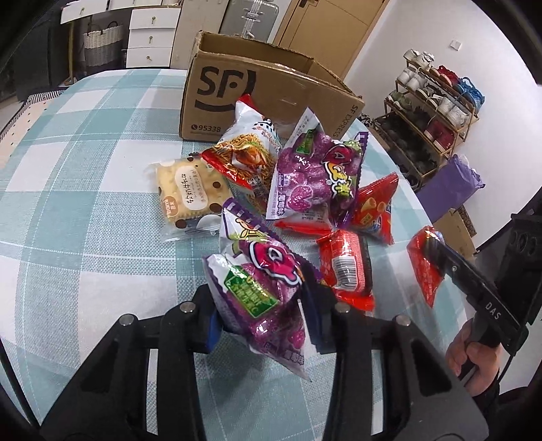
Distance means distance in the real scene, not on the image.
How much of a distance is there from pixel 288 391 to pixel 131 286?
0.177 meters

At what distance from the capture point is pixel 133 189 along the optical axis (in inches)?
8.24

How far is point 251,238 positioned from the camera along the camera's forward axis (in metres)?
0.107

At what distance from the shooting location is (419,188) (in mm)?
1665

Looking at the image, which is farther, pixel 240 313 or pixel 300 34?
pixel 300 34

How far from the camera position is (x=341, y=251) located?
202 mm

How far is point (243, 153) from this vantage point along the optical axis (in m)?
0.166

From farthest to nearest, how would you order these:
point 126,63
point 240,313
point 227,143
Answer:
point 126,63 → point 227,143 → point 240,313

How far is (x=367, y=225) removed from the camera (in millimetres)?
255

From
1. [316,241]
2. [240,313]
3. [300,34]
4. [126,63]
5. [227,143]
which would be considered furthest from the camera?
[300,34]

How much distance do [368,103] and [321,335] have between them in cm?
327.3

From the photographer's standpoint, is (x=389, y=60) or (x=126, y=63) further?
(x=389, y=60)

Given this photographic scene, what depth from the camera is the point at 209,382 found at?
0.432 ft

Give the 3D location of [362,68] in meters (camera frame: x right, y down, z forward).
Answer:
(1.461, -2.360, 2.414)

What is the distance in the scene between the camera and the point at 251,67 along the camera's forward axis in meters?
0.183

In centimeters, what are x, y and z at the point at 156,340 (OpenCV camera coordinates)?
(-4.4, 4.7, 6.3)

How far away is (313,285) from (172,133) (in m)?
0.308

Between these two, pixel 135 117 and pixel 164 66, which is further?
pixel 164 66

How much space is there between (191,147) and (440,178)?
195.4 centimetres

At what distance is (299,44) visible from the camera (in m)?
2.036

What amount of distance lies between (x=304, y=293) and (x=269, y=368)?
0.121 meters

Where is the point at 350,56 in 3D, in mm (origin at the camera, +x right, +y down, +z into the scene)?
(1240, -2483, 2293)

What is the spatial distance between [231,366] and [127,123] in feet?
1.223
